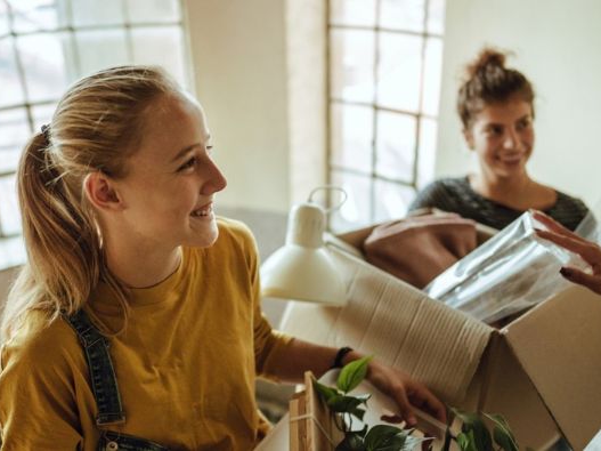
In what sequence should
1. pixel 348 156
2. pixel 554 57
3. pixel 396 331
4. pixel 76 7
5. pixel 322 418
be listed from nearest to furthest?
pixel 322 418
pixel 396 331
pixel 554 57
pixel 76 7
pixel 348 156

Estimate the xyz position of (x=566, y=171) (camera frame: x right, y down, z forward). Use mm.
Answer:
(842, -170, 2255)

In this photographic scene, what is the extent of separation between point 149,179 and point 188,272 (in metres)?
0.27

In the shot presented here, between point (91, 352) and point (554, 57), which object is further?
point (554, 57)

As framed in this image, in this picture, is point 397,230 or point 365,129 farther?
point 365,129

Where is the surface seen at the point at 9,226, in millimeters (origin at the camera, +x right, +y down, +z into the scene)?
(-1248, 5, 2884)

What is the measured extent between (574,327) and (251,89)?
1.91 metres

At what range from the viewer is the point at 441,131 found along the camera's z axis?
2625 mm

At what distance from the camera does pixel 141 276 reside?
4.27 feet

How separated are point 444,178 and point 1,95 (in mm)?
1768

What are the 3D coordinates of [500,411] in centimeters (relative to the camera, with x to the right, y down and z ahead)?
(37, 34, 130)

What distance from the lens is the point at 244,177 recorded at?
3.08m

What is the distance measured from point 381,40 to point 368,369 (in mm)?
1831

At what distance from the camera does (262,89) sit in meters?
2.91

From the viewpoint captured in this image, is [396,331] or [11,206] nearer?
[396,331]

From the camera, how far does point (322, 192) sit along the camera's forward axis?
322 cm

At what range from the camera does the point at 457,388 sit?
1.30 metres

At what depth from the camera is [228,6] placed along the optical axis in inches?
111

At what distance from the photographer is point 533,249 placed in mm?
1313

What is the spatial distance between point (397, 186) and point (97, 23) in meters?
1.44

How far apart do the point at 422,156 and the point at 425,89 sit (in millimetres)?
288

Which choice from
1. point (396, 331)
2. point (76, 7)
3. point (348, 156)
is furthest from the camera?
point (348, 156)

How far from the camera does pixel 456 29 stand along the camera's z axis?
245 centimetres
